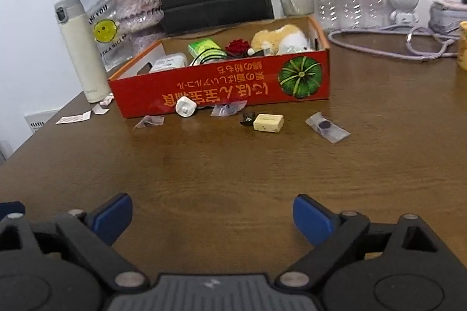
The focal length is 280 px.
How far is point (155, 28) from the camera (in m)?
0.690
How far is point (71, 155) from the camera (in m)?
0.395
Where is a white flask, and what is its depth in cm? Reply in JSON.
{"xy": [72, 21], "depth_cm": 47.5}
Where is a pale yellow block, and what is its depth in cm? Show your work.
Position in the image: (272, 123)
Edge pixels: (254, 122), (283, 124)
Apparent size = sqrt((283 - 254)^2 + (124 - 122)^2) = 29 px
True size ≈ 3.4 cm
Depth = focal length * true size / apparent size = 280 * 3.4 / 29 = 32.8 cm
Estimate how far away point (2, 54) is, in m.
1.027
